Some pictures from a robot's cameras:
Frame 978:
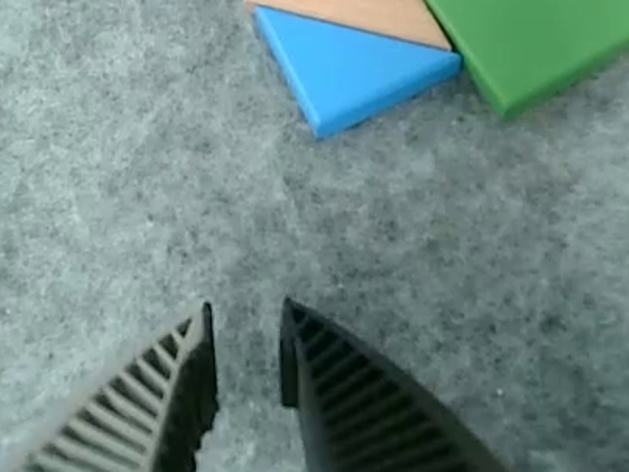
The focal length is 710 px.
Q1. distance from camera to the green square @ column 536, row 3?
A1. The camera is 14.7 cm from the green square @ column 536, row 3.

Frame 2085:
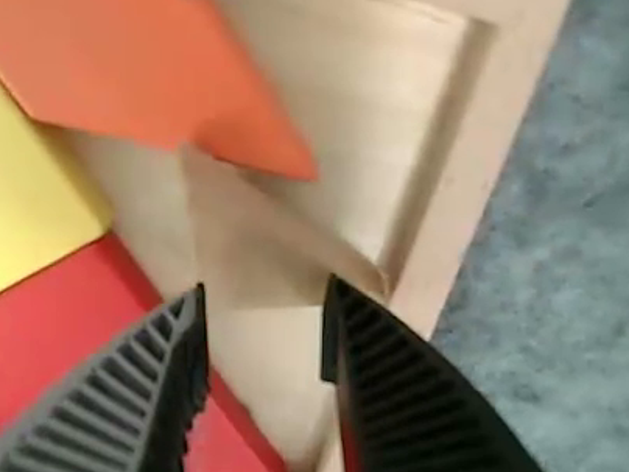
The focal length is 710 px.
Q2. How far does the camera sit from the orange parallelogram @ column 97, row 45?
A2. Maybe 10.0 cm.

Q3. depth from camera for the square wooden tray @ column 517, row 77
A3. Maybe 10.3 cm.

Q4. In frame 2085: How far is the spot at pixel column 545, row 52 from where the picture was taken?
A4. I'd estimate 10.1 cm.

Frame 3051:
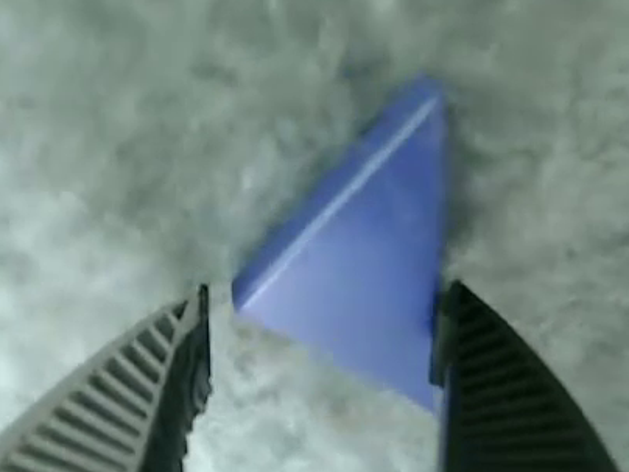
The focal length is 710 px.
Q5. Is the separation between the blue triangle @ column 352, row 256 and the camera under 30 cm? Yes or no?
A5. yes

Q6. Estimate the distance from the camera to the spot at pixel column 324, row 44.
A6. The depth is 9.9 cm.

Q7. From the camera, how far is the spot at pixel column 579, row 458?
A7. Roughly 8.9 cm.

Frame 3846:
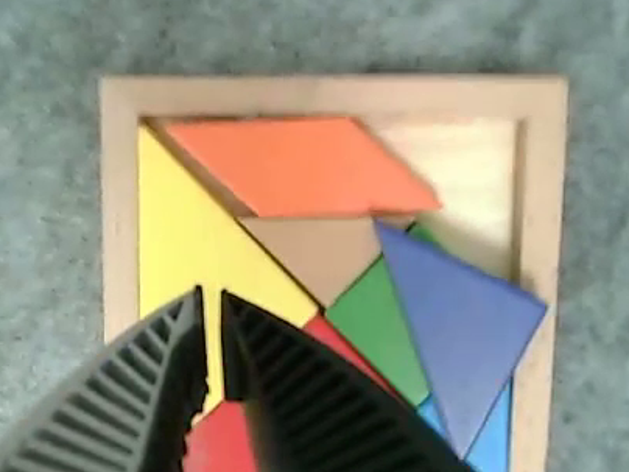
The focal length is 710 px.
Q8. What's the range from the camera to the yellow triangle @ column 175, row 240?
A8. Around 18.4 cm.

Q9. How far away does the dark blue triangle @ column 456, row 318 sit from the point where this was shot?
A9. Close to 18.1 cm.

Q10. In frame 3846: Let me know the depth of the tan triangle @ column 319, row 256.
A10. The tan triangle @ column 319, row 256 sits about 18.5 cm away.

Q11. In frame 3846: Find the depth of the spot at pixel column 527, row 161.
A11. About 18.4 cm from the camera.

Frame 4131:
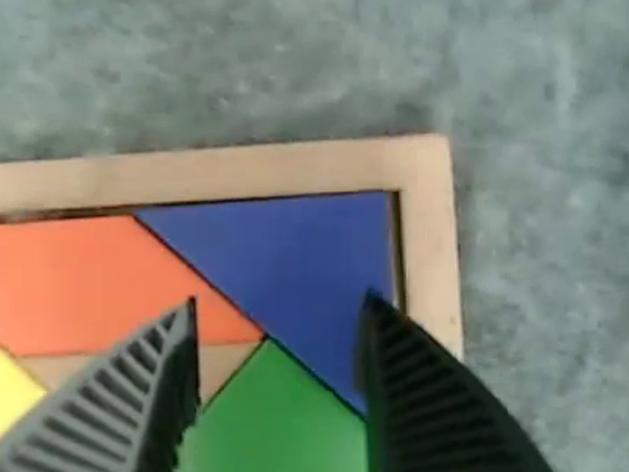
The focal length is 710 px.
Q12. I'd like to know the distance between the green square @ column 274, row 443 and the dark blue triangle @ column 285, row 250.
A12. It comes to 3.6 cm.

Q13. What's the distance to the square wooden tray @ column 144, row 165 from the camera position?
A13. 13.4 cm from the camera.

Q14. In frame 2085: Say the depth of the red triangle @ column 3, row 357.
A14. It's roughly 12.2 cm from the lens.

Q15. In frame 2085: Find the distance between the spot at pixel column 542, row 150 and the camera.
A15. I'd estimate 11.2 cm.

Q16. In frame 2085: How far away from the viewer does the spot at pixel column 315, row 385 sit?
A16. 13.7 cm or so.

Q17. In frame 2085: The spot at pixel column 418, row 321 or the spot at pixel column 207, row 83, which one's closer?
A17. Should be the spot at pixel column 207, row 83.

